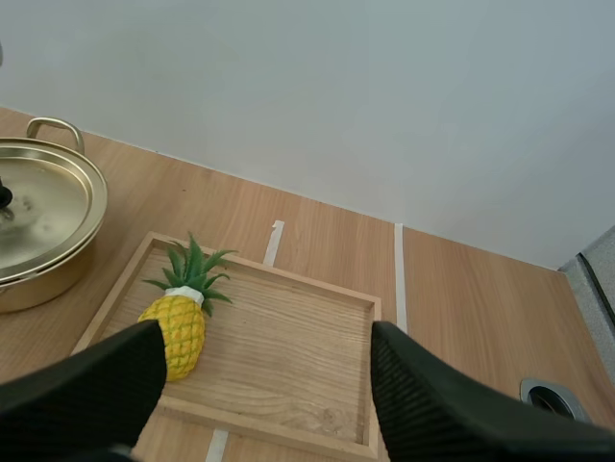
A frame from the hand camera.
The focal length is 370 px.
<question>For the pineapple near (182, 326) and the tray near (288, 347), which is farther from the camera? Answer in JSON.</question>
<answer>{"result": "tray"}</answer>
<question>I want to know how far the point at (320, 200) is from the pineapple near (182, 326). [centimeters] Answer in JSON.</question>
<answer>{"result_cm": 28.6}</answer>
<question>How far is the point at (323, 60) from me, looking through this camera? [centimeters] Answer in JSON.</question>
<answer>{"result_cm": 39.0}</answer>
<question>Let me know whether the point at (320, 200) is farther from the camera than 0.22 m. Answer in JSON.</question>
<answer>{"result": true}</answer>
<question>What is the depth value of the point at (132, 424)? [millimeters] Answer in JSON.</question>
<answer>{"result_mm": 95}</answer>
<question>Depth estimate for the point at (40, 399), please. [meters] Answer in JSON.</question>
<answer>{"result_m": 0.064}</answer>
